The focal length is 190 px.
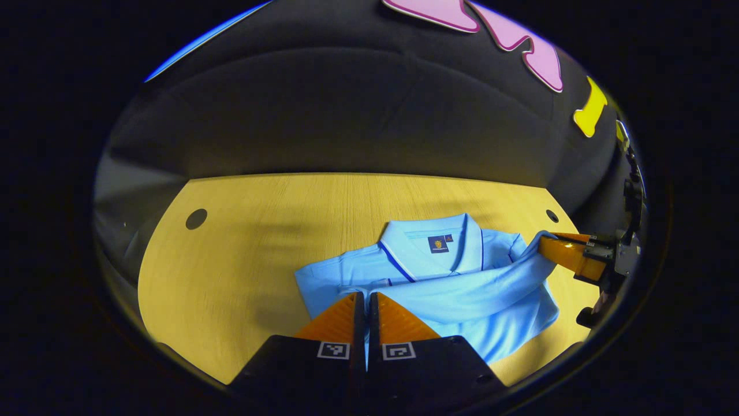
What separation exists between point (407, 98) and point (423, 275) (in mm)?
250

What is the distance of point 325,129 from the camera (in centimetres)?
22.9

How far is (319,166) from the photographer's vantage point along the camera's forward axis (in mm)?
317

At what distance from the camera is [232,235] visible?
224mm

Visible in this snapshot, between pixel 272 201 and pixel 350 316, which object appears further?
pixel 272 201

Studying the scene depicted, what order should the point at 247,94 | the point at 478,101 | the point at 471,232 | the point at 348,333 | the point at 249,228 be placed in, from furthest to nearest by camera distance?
the point at 471,232
the point at 249,228
the point at 478,101
the point at 247,94
the point at 348,333

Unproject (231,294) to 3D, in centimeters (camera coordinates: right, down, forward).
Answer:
(-17.7, 11.8, 16.0)

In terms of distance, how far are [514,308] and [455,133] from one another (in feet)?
1.019

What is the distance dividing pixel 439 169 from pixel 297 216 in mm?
280

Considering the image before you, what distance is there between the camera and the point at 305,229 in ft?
0.839

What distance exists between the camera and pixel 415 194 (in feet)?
1.122

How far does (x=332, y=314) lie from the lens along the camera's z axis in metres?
0.100

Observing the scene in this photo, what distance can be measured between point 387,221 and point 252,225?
213mm

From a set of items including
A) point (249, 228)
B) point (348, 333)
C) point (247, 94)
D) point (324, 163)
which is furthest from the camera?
point (324, 163)

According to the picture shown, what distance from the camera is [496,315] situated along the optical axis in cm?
16.7

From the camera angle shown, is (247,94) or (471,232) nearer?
(247,94)

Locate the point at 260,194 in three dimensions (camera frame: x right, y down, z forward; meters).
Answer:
(-0.206, -0.036, 0.295)

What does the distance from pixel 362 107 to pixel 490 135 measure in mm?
219

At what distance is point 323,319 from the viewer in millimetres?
92

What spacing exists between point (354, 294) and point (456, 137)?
285 mm

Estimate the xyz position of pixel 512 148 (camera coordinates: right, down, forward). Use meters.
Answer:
(0.279, -0.144, 0.274)

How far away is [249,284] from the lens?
178 millimetres

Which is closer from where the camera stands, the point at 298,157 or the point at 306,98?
the point at 306,98
